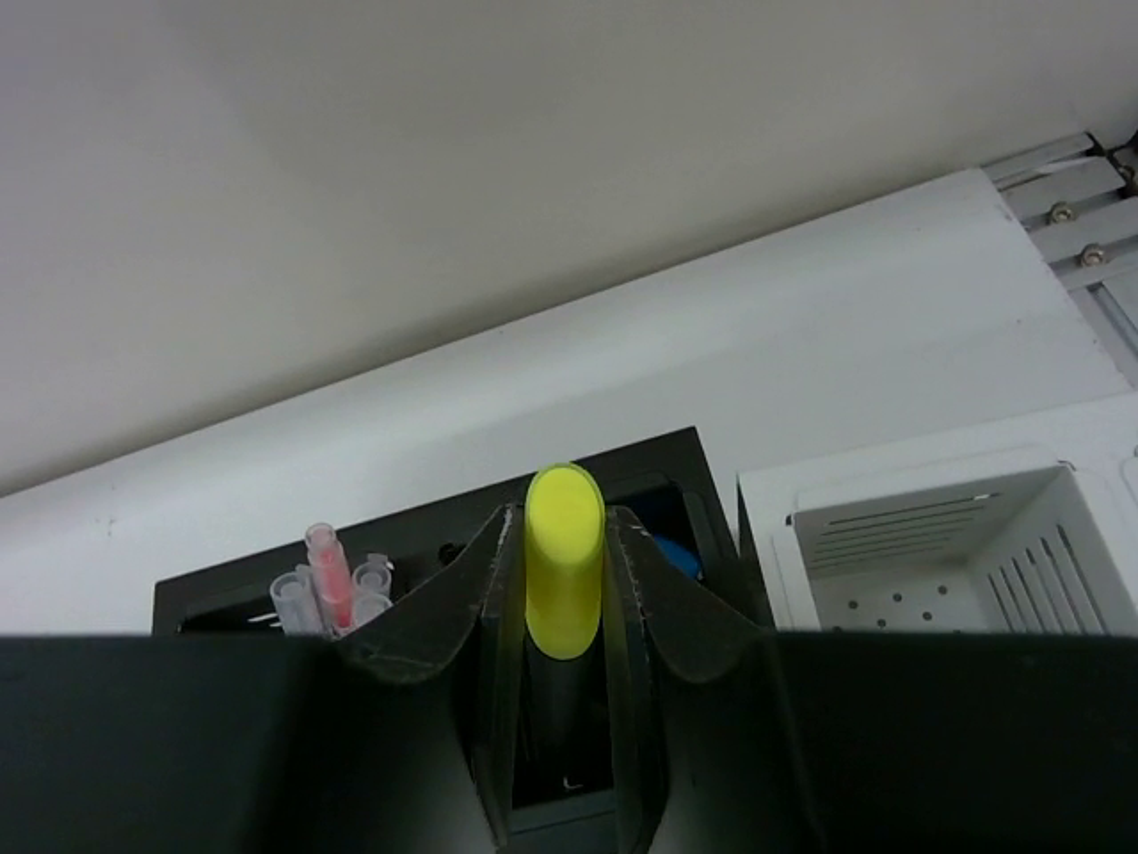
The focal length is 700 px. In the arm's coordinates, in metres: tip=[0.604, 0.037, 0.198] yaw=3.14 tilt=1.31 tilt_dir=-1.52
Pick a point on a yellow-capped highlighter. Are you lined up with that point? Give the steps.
Yellow-capped highlighter: at (560, 570)
Going straight down, the gripper lands at: (563, 522)
Error right in the image ≈ 0.002 m
Error up in the image ≈ -0.013 m
Image right, in the arm's axes = (cos(yaw), sin(yaw)) = (cos(3.14), sin(3.14)) = (-1.000, 0.002)
Image up, in the arm's axes = (-sin(yaw), cos(yaw)) = (-0.002, -1.000)
Move = error right × image right + error up × image up = 0.002 × (-1.000, 0.002) + (-0.013) × (-0.002, -1.000) = (-0.002, 0.013) m
New position = tip + move = (0.604, 0.037) + (-0.002, 0.013) = (0.602, 0.050) m
Length of the move = √((-0.002)² + 0.013²) = 0.013 m
Lined up (within 0.02 m)? 0.013 < 0.02, so yes
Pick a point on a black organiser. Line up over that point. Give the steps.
Black organiser: at (436, 522)
Going straight down, the gripper lands at: (563, 522)
Error right in the image ≈ -0.053 m
Error up in the image ≈ 0.022 m
Image right, in the arm's axes = (cos(yaw), sin(yaw)) = (cos(3.14), sin(3.14)) = (-1.000, 0.002)
Image up, in the arm's axes = (-sin(yaw), cos(yaw)) = (-0.002, -1.000)
Move = error right × image right + error up × image up = -0.053 × (-1.000, 0.002) + 0.022 × (-0.002, -1.000) = (0.053, -0.022) m
New position = tip + move = (0.604, 0.037) + (0.053, -0.022) = (0.657, 0.015) m
Length of the move = √(0.053² + (-0.022)²) = 0.057 m
Lined up before the move (within 0.02 m)? 0.057 ≥ 0.02, so no
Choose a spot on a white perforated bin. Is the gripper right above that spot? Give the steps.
White perforated bin: at (945, 554)
Going straight down, the gripper lands at: (563, 522)
Error right in the image ≈ 0.116 m
Error up in the image ≈ 0.024 m (measured parallel to the ground, though from here the point appears below the landing spot)
Image right, in the arm's axes = (cos(yaw), sin(yaw)) = (cos(3.14), sin(3.14)) = (-1.000, 0.002)
Image up, in the arm's axes = (-sin(yaw), cos(yaw)) = (-0.002, -1.000)
Move = error right × image right + error up × image up = 0.116 × (-1.000, 0.002) + 0.024 × (-0.002, -1.000) = (-0.116, -0.024) m
New position = tip + move = (0.604, 0.037) + (-0.116, -0.024) = (0.488, 0.013) m
Length of the move = √((-0.116)² + (-0.024)²) = 0.118 m
Lined up (within 0.02 m)? 0.118 ≥ 0.02, so no
